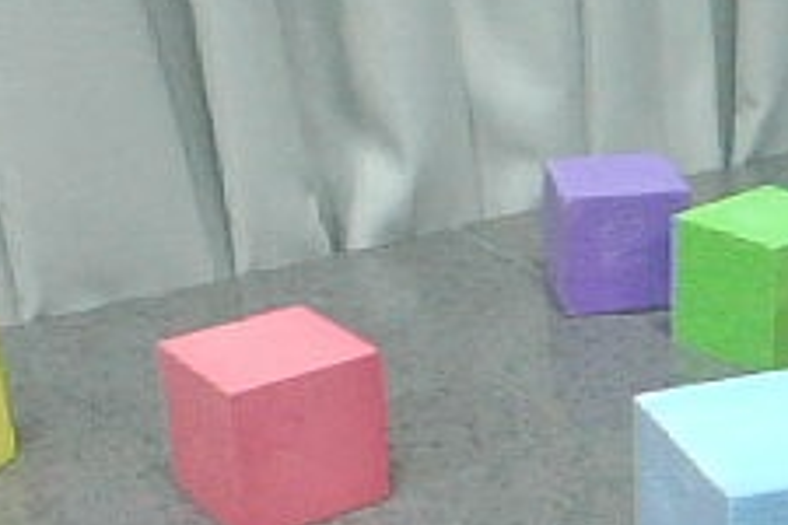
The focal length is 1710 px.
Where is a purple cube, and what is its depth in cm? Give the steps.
Location: (611, 204)
Opposite edges: (616, 155), (616, 309)
Apparent size = 309 − 155 = 154 px
True size ≈ 7.4 cm
Depth = focal length × true size / apparent size = 1710 × 7.4 / 154 = 82.2 cm
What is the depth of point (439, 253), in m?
0.894
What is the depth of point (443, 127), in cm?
90.9
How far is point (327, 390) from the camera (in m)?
0.605
